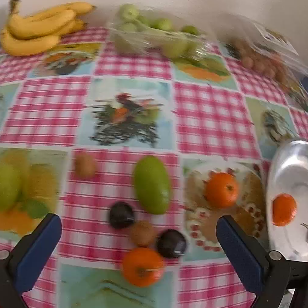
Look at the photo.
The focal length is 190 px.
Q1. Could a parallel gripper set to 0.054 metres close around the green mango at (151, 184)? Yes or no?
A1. yes

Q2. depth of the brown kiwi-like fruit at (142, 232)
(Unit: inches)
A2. 6.0 inches

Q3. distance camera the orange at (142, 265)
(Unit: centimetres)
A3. 13.1 centimetres

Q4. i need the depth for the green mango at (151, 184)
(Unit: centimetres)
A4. 16.2 centimetres

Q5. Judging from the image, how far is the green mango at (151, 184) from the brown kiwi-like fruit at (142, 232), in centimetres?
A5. 4.3 centimetres

